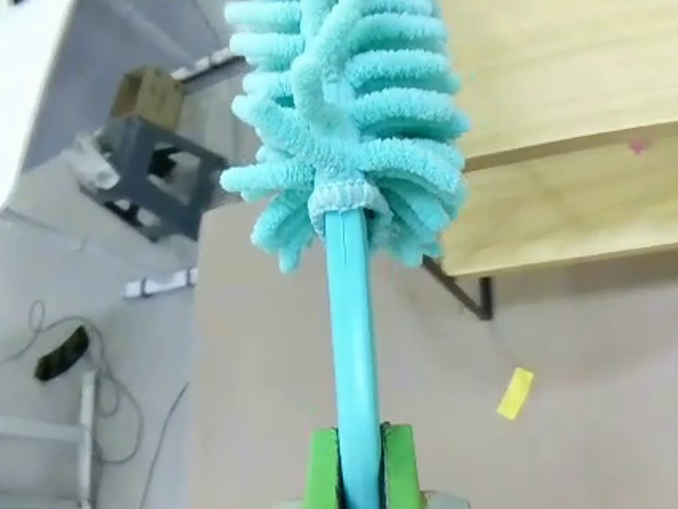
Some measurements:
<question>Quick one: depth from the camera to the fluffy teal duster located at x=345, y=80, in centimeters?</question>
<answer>I'd estimate 13.4 centimeters.</answer>
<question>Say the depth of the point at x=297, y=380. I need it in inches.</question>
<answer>Somewhere near 26.5 inches.</answer>
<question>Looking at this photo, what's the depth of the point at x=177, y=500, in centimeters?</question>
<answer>That's 172.3 centimeters.</answer>
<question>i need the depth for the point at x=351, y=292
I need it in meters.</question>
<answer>It's about 0.130 meters away.</answer>
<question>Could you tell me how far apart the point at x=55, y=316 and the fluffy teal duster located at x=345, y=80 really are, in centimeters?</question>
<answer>~251.0 centimeters</answer>
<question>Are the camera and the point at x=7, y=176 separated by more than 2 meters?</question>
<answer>No</answer>
